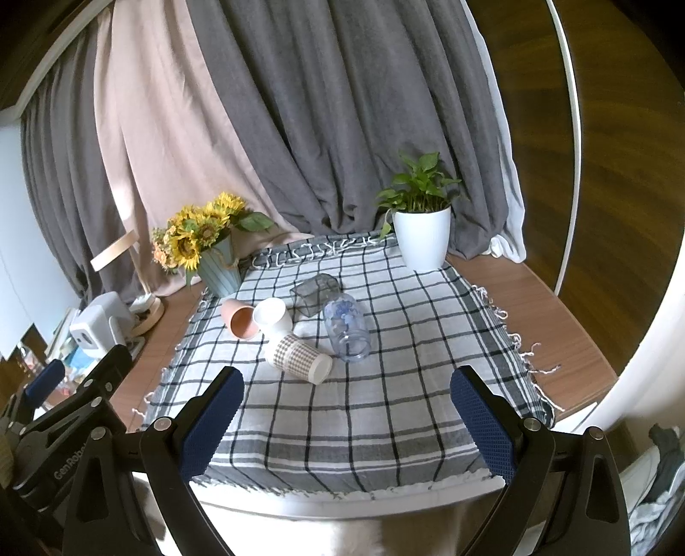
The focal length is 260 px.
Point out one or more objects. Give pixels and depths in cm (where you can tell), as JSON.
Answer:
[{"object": "white cup", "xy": [273, 319], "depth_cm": 47.0}, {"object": "checked paper cup", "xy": [299, 356], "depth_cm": 38.9}, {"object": "pink cup", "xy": [240, 319], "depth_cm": 53.2}, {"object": "clear blue-flowered cup", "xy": [346, 327]}, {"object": "dark transparent square cup", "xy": [316, 293]}]

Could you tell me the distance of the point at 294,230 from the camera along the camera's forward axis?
80.2 centimetres

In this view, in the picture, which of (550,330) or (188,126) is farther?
(188,126)

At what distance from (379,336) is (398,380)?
0.341 ft

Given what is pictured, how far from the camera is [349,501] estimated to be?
1.360 feet

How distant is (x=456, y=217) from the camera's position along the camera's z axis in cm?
61.2

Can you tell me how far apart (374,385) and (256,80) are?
727 mm

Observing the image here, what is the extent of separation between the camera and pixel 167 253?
512 millimetres

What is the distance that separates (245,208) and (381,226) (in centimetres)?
39.5

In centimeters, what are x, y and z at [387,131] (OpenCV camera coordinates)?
(10.2, -40.5, 56.6)

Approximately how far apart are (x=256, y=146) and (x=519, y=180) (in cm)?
67.0

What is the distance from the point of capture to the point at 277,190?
717mm

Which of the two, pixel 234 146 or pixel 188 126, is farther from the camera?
pixel 234 146

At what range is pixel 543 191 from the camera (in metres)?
0.415

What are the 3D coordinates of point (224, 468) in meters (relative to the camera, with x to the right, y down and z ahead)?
(-0.186, 0.268, 0.308)

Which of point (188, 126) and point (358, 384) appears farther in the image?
point (188, 126)

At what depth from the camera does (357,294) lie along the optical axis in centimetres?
58.5

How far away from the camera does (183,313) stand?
67.6cm
